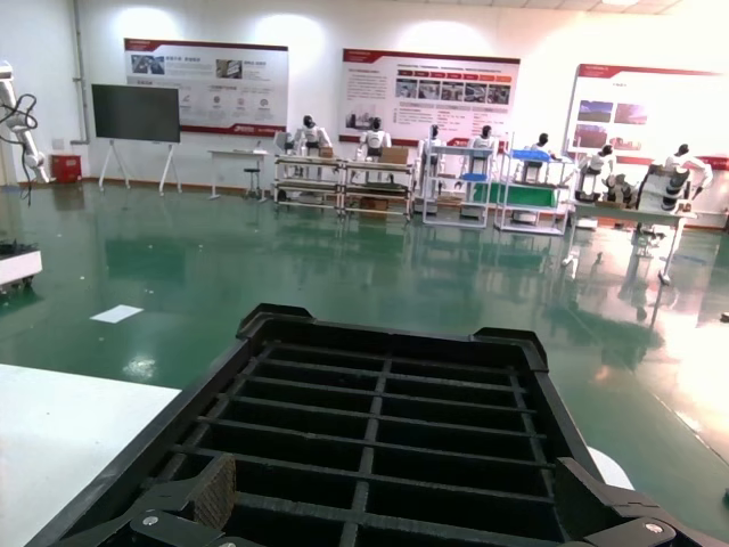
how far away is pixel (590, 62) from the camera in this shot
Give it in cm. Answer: 586 cm
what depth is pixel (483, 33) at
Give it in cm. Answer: 597 cm
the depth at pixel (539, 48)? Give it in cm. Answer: 591 cm
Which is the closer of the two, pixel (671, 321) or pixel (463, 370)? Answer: Pixel (463, 370)
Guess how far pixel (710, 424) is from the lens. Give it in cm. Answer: 198 cm
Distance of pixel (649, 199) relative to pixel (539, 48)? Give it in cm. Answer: 313 cm
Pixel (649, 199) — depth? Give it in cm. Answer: 388 cm
